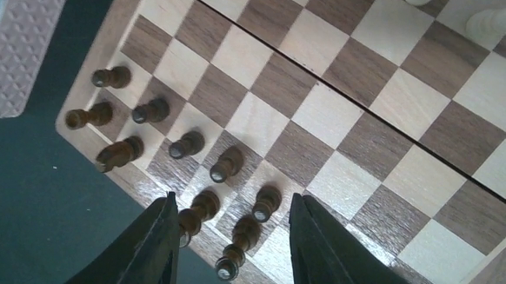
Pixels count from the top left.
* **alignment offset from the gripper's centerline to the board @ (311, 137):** 4.7 centimetres right / 3.8 centimetres down
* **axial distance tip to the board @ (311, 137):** 9.8 centimetres
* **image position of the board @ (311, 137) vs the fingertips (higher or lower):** higher
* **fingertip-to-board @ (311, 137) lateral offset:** 4.7 centimetres right
